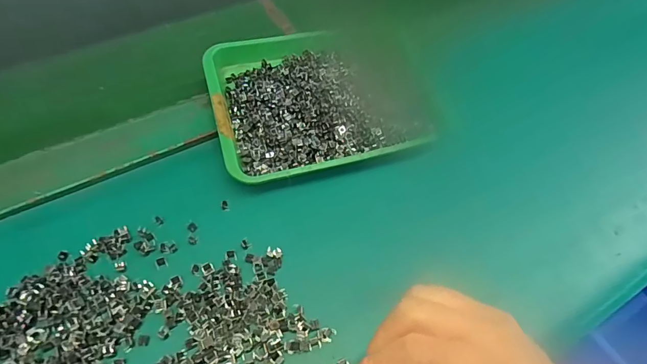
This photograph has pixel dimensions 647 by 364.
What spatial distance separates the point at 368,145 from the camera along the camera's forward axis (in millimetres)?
369

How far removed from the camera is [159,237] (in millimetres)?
324

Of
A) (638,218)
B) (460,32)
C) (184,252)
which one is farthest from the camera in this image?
(460,32)

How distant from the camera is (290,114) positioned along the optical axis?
1.246 feet

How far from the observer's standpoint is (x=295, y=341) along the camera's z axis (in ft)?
0.914

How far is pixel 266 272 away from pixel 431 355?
0.521ft

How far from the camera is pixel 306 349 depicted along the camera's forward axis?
0.277 m

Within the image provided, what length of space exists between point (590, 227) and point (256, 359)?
301 millimetres

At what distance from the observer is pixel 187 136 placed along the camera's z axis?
0.380 meters

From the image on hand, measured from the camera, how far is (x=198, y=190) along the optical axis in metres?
0.351

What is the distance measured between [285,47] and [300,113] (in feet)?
0.322

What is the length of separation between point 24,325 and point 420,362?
0.264m

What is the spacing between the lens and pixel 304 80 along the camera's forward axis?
400 mm

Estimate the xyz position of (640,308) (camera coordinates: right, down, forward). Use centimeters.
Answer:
(86.1, 34.2, 110.6)

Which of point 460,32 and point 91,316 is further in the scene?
point 460,32

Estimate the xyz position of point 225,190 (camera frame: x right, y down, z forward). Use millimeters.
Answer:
(-84, 8, 350)

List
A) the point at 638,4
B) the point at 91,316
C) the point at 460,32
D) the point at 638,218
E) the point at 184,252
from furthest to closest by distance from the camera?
the point at 460,32 > the point at 638,4 > the point at 638,218 > the point at 184,252 > the point at 91,316

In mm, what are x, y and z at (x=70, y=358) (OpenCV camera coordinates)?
(-163, 114, 262)

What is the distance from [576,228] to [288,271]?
0.849 feet

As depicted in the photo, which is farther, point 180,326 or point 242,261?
point 242,261

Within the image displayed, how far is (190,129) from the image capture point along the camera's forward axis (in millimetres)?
385

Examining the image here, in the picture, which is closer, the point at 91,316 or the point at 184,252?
the point at 91,316

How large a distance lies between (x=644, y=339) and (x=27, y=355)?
53.13 inches
